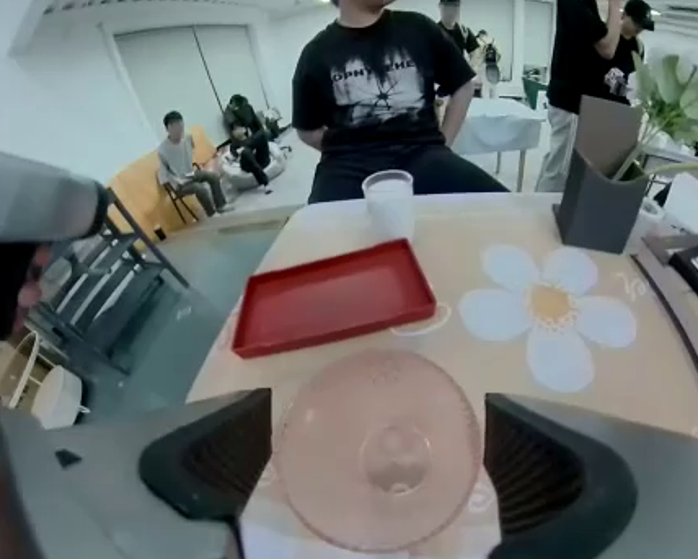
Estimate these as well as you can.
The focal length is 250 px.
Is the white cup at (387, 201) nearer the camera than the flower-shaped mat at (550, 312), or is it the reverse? flower-shaped mat
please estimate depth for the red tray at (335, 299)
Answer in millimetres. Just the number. 255
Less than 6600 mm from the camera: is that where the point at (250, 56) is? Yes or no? yes
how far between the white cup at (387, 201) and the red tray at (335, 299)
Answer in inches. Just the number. 4.6
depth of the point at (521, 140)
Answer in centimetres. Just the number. 131.0
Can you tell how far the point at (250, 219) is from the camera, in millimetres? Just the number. 2055
